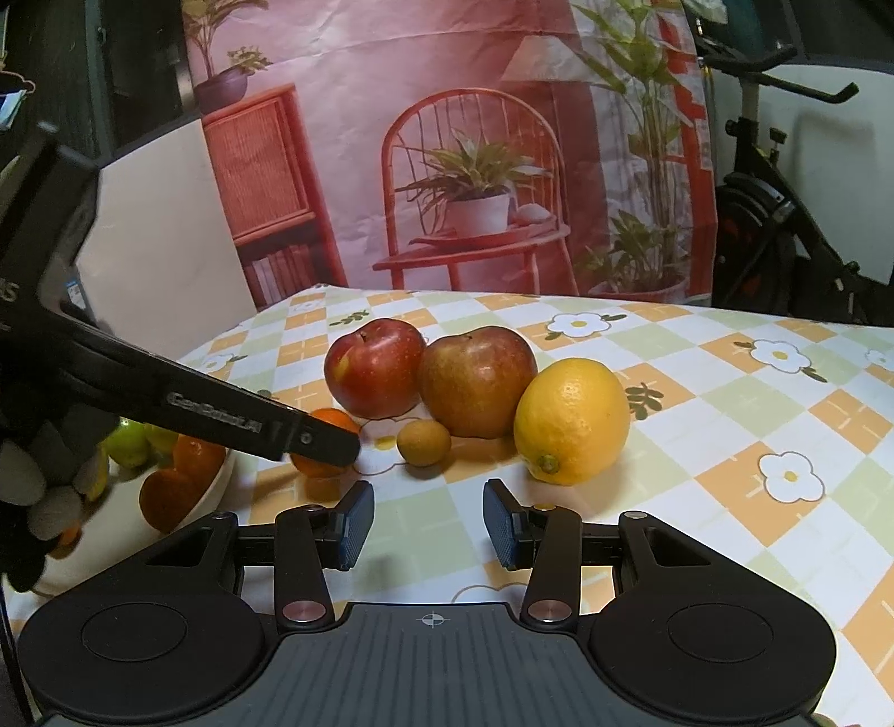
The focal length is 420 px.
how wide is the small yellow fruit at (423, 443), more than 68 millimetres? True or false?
false
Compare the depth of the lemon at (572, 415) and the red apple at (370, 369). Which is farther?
red apple
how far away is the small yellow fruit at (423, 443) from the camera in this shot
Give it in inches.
8
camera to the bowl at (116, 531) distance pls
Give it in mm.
206
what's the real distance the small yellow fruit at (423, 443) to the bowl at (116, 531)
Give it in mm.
213
